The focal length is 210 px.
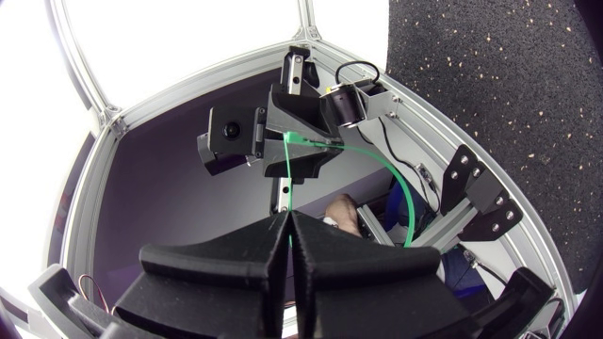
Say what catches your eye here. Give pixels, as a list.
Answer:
- green strand (289, 173)

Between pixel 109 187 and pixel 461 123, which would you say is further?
pixel 109 187

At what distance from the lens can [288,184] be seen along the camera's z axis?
19.1cm

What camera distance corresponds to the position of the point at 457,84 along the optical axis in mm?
242

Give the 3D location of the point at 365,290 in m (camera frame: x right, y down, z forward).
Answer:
(0.016, 0.028, 0.038)

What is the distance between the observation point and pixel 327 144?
109 mm

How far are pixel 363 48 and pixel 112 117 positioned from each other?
0.78m

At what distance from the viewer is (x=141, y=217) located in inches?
52.16

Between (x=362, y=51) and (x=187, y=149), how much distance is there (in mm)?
1358

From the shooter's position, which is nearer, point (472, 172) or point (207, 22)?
point (472, 172)

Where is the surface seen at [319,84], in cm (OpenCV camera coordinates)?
(10.2, -28.0, 76.7)

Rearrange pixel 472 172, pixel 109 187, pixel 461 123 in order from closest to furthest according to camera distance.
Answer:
pixel 472 172 < pixel 461 123 < pixel 109 187

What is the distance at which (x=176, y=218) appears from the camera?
4.516 feet

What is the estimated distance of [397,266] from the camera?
0.122 ft

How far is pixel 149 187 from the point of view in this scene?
1.35 m

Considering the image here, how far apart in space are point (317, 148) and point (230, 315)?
9.4 cm

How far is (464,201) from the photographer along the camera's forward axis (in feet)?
0.70

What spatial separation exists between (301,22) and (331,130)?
636 mm
